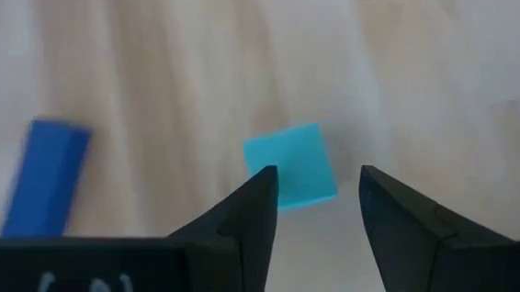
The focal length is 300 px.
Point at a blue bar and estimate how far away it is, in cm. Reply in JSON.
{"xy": [48, 177], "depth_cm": 14.8}
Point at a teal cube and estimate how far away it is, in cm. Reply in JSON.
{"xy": [292, 165], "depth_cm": 11.8}
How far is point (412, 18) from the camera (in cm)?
13.7
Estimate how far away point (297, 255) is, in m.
0.14
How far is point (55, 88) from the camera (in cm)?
16.9
